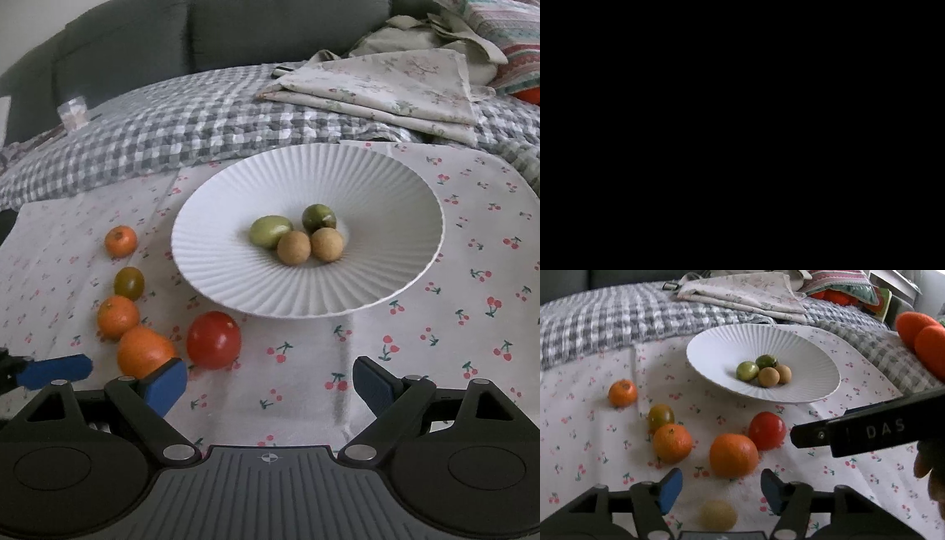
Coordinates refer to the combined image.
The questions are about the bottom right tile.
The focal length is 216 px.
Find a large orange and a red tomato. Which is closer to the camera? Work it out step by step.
Large orange: pixel (734, 455), depth ≈ 17.1 cm
Red tomato: pixel (767, 430), depth ≈ 20.4 cm
Compare the depths: 17.1 < 20.4
Answer: large orange
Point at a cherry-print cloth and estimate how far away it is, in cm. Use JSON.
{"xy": [566, 453], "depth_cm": 19.4}
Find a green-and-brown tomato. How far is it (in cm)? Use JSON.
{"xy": [661, 417], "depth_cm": 21.5}
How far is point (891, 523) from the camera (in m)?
0.053
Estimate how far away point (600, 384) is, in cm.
27.9
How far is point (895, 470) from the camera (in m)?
0.198
